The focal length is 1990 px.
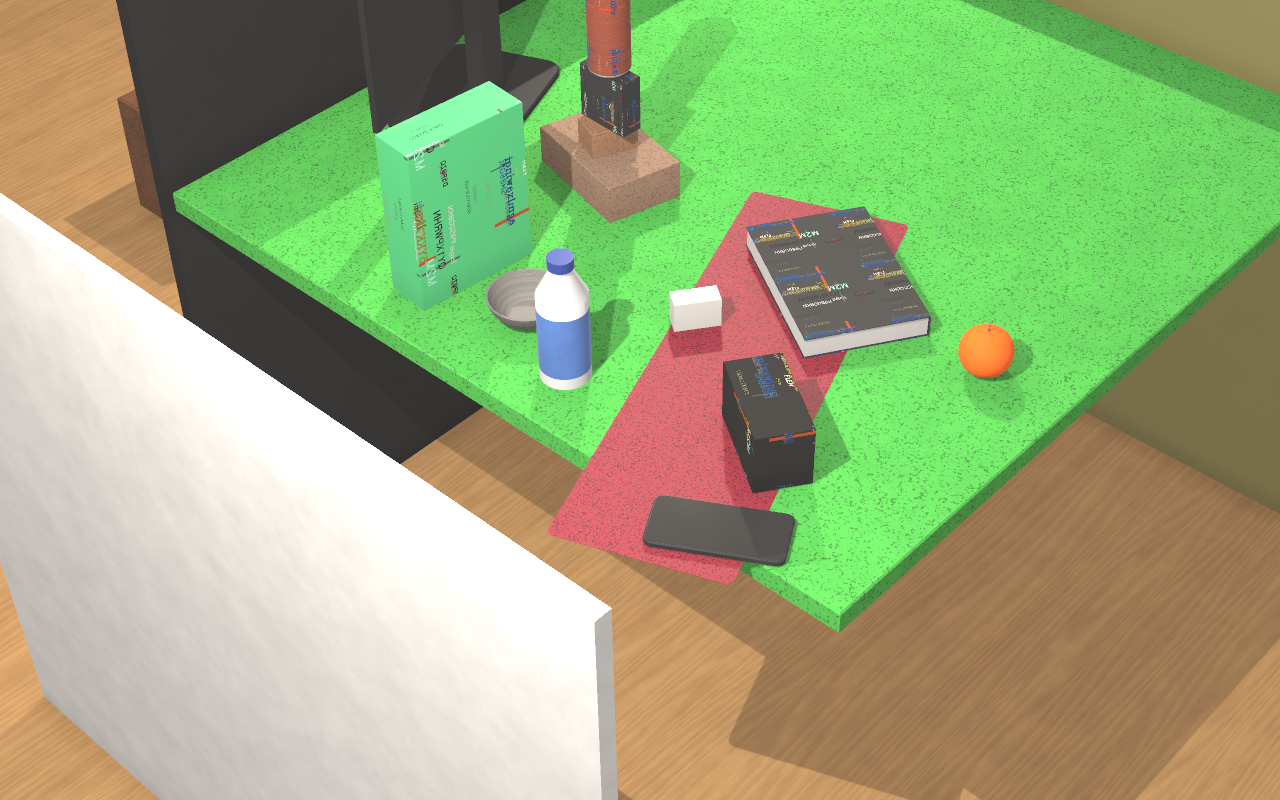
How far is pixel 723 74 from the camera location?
2.703m

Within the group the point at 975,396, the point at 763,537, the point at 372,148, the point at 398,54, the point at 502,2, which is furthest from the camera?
the point at 502,2

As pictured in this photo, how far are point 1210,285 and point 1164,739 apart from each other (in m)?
0.695

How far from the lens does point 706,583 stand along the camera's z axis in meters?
2.931

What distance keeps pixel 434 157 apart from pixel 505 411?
293 mm

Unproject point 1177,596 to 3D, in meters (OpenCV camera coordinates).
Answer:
(0.782, 0.286, 2.899)

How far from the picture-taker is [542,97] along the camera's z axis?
8.730ft

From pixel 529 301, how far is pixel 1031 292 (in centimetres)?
59.0

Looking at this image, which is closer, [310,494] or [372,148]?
[310,494]

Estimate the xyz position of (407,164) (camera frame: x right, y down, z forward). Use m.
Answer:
(-0.256, -0.259, 2.191)

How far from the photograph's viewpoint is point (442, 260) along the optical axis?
2.307m

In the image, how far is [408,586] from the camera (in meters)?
1.782

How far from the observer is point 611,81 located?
2.398 metres

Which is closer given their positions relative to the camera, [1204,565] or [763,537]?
[763,537]

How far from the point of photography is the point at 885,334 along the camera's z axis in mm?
2267

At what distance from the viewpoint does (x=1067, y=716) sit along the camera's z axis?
2735 mm

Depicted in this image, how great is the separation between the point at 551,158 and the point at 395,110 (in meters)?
0.215
